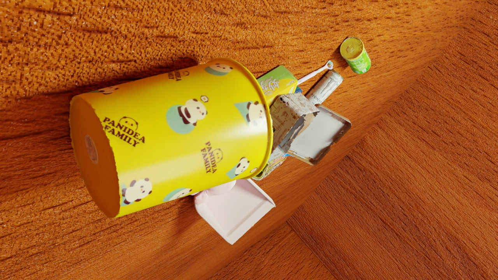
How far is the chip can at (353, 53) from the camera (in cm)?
117.9
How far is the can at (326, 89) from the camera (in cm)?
121.2
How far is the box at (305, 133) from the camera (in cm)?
97.5
